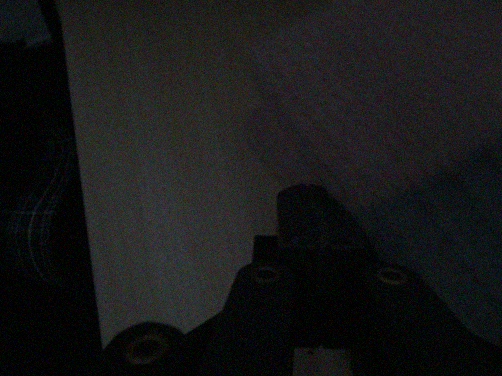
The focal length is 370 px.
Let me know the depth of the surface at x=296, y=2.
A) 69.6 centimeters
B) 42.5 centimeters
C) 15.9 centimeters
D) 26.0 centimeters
C) 15.9 centimeters
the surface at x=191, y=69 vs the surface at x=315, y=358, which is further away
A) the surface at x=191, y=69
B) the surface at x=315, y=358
A) the surface at x=191, y=69
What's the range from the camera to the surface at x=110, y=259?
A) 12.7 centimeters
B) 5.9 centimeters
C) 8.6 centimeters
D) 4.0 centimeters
A) 12.7 centimeters
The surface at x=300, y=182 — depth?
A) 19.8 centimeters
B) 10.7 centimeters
B) 10.7 centimeters
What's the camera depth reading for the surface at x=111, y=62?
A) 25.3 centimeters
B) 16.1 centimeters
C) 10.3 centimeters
B) 16.1 centimeters
